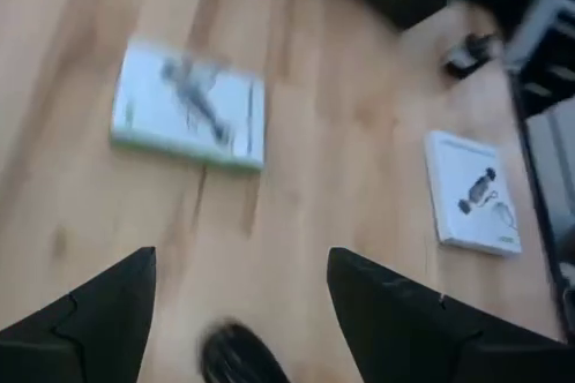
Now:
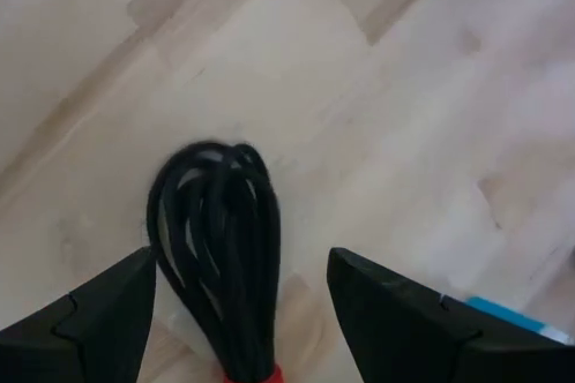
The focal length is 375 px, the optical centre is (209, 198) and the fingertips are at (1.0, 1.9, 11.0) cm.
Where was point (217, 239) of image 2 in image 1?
[243, 372]
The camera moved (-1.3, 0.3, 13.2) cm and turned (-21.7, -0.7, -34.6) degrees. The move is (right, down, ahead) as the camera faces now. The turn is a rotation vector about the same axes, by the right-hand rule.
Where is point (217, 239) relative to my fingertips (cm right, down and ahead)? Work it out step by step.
Match in image 1: (243, 372)
Lens distortion: small, but the point shifts too little to triangulate reliably
Depth by eye: about 11.1 cm
Right of the camera = (x - centre x) * depth / focal length = (217 - 209) * 11.1 / 375 = 0.2 cm
Down from the camera = (y - centre y) * depth / focal length = (239 - 198) * 11.1 / 375 = 1.2 cm
From the fingertips = (right, down, depth) - fingertips = (0.2, 1.2, 11.1) - (1.0, 1.9, 11.0) = (-0.8, -0.7, 0.1) cm
Between the fingers? yes
